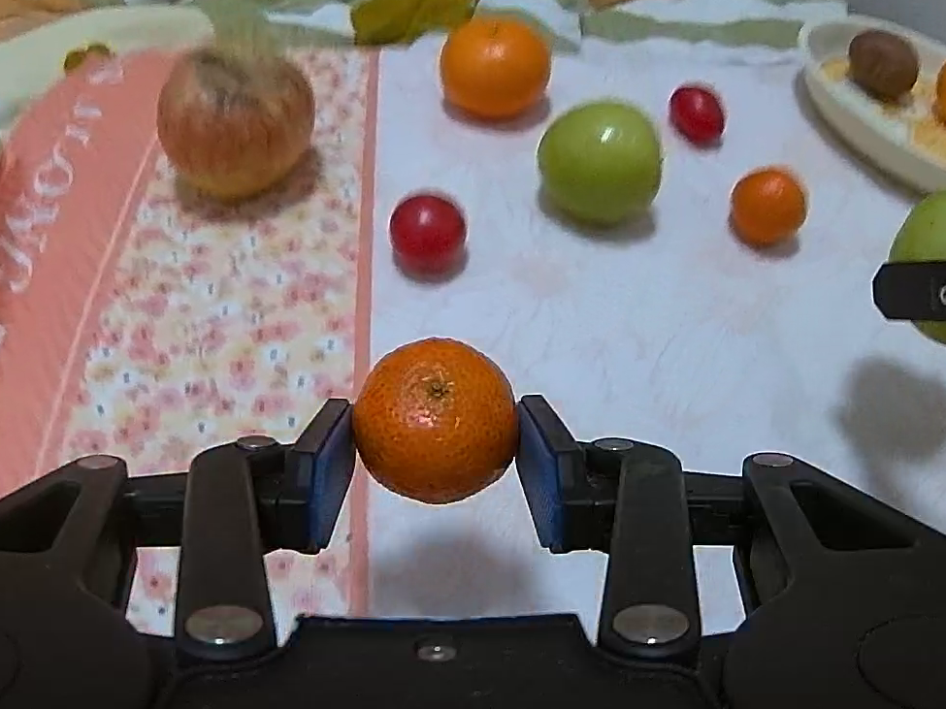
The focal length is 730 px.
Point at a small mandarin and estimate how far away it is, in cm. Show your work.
Pixel: (438, 418)
Edges: (436, 338), (436, 504)
Size in pixels = 504 − 338 = 166 px
Actual size ≈ 3.2 cm
Depth = focal length × actual size / size in pixels = 730 × 3.2 / 166 = 14.1 cm
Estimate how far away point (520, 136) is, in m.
0.37
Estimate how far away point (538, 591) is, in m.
0.20
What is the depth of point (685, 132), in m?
0.37
